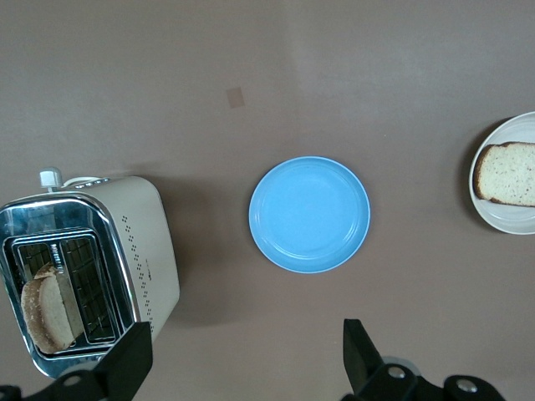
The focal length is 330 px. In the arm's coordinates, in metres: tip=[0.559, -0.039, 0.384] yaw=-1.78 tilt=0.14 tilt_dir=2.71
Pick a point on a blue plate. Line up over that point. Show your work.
Blue plate: pixel (309, 208)
Spot straight below the gripper: (270, 190)
Gap right in the image ≈ 0.064 m
Gap up in the image ≈ -0.033 m
Image right, in the arm's axes = (cos(yaw), sin(yaw)) = (cos(-1.78), sin(-1.78)) = (-0.208, -0.978)
Image up, in the arm's axes = (-sin(yaw), cos(yaw)) = (0.978, -0.208)
Move = gap right × image right + gap up × image up = 0.064 × (-0.208, -0.978) + (-0.033) × (0.978, -0.208) = (-0.046, -0.056) m
Target = tip + move = (0.559, -0.039) + (-0.046, -0.056) = (0.513, -0.095) m
Distance to move = √((-0.046)² + (-0.056)²) = 0.072 m
Lined up before moving (within 0.02 m)? 0.072 ≥ 0.02, so no
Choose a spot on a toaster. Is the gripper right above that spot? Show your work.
Toaster: pixel (101, 230)
Spot straight below the gripper: (270, 190)
Gap right in the image ≈ -0.195 m
Gap up in the image ≈ -0.014 m
Image right, in the arm's axes = (cos(yaw), sin(yaw)) = (cos(-1.78), sin(-1.78)) = (-0.208, -0.978)
Image up, in the arm's axes = (-sin(yaw), cos(yaw)) = (0.978, -0.208)
Move = gap right × image right + gap up × image up = -0.195 × (-0.208, -0.978) + (-0.014) × (0.978, -0.208) = (0.027, 0.194) m
Target = tip + move = (0.559, -0.039) + (0.027, 0.194) = (0.586, 0.155) m
Distance to move = √(0.027² + 0.194²) = 0.196 m
Lined up (within 0.02 m)? 0.196 ≥ 0.02, so no
